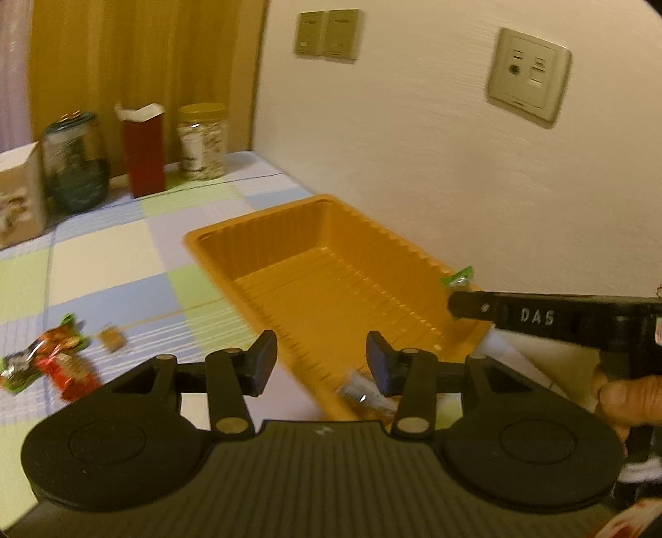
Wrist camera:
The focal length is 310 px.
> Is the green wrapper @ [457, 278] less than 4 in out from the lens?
No.
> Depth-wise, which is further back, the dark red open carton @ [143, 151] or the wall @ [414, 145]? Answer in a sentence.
Of the dark red open carton @ [143, 151] and the wall @ [414, 145], the one farther from the camera is the dark red open carton.
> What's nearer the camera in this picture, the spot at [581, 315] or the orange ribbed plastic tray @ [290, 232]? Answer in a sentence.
Between the spot at [581, 315] and the orange ribbed plastic tray @ [290, 232], the one more in the foreground is the spot at [581, 315].
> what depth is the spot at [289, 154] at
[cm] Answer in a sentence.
From where the picture was taken, the spot at [289, 154] is about 59.9 cm away.
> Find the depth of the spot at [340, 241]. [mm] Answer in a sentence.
From the lens, the spot at [340, 241] is about 412 mm away.
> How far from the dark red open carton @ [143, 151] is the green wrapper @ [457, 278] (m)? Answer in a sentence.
The distance of the green wrapper @ [457, 278] from the dark red open carton @ [143, 151] is about 0.498 m.
